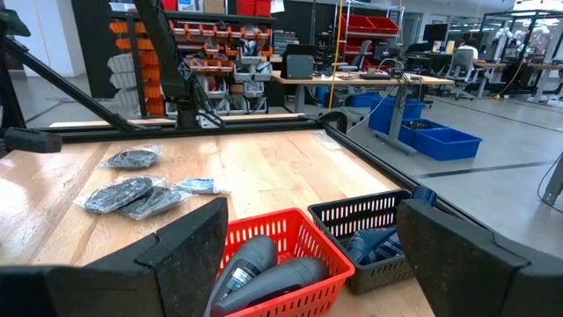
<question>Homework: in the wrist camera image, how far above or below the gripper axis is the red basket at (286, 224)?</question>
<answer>Down by 12.9 centimeters.</answer>
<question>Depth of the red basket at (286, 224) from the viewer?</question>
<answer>32.6 centimeters.</answer>
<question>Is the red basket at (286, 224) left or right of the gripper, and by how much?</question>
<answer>Left by 0.7 centimeters.</answer>
